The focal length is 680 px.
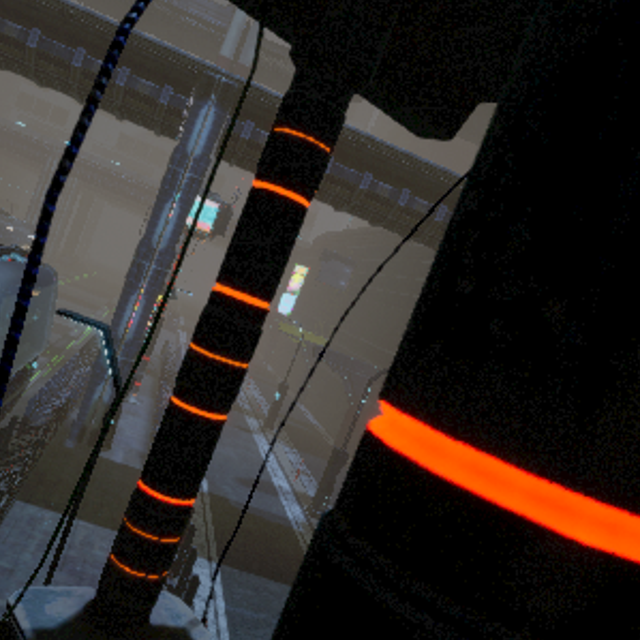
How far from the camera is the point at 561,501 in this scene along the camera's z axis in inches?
18.5

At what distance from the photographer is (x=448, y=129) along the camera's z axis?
4012 mm

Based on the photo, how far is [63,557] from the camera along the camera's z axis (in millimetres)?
13523

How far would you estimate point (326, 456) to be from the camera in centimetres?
3386

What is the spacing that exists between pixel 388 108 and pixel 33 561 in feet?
40.5

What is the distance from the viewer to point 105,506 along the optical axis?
1695 centimetres

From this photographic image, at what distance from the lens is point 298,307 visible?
63.5 m

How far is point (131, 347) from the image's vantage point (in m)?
20.7

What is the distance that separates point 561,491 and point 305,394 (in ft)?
157

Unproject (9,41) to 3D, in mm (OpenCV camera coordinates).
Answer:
(-9110, -8070, 19488)

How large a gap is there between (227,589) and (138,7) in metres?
15.9

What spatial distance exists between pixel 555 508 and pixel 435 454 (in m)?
0.09

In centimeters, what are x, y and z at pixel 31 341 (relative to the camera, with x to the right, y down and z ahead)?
(-942, 71, 2139)

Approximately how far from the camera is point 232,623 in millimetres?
13757

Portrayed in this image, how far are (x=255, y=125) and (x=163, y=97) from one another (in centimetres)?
292

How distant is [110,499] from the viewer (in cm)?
1747

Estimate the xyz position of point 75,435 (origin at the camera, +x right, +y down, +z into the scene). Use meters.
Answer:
(-7.66, 3.60, 20.58)
